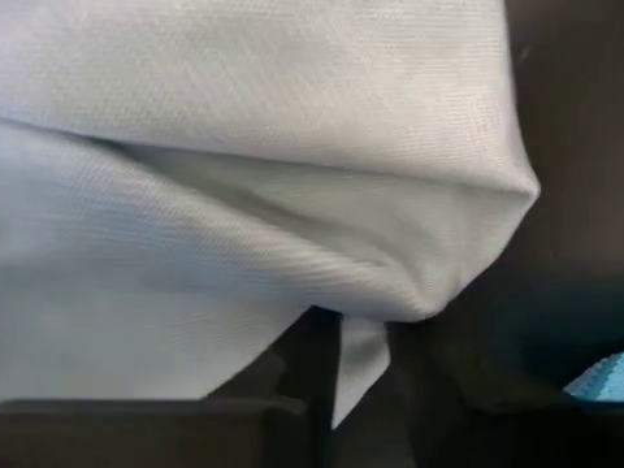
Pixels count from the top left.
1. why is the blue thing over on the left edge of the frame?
The blue item is actually at the right edge, near the bottom corner.
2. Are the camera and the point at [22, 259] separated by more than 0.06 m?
Yes.
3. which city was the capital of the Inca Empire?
Cusco, in present-day Peru, was the Inca capital.
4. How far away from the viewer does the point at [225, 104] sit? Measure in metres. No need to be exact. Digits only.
0.08
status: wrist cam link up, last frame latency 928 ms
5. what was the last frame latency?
928 ms
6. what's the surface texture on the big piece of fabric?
fine diagonal ribbed weave
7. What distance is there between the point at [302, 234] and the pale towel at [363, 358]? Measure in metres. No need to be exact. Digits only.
0.04
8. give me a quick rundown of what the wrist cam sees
A pale, folded cloth fills most of the view, bunched up close to the camera. The background is dark brown to black, with dark shapes along the bottom edge that are probably the gripper. A bit of light blue material shows at the lower right.
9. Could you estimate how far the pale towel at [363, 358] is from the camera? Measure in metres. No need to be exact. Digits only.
0.11
